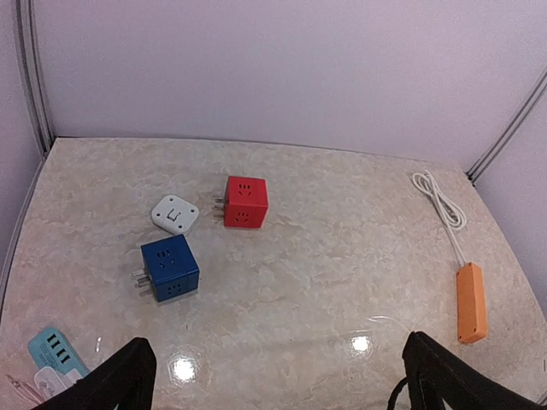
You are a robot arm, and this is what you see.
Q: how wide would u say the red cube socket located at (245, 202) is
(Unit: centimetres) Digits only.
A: 6.4
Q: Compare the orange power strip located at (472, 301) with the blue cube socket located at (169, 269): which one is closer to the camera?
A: blue cube socket
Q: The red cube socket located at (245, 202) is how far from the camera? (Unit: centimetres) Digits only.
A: 43.7
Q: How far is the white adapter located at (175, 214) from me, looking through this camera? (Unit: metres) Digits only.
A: 0.441
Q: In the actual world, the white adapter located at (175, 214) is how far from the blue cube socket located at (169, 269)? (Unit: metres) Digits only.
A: 0.123
